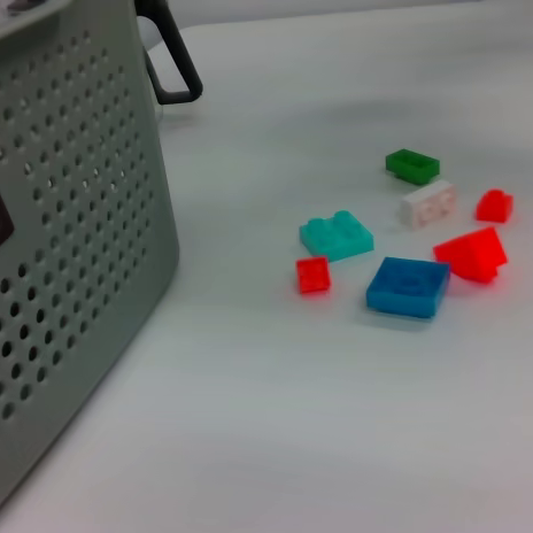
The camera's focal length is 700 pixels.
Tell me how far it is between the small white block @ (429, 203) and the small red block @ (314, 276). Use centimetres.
8.8
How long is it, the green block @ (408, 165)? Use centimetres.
3.3
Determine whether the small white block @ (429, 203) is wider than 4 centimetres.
No.
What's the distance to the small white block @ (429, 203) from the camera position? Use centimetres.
38.9
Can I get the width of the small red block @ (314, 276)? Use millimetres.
15
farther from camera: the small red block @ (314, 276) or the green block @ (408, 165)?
green block
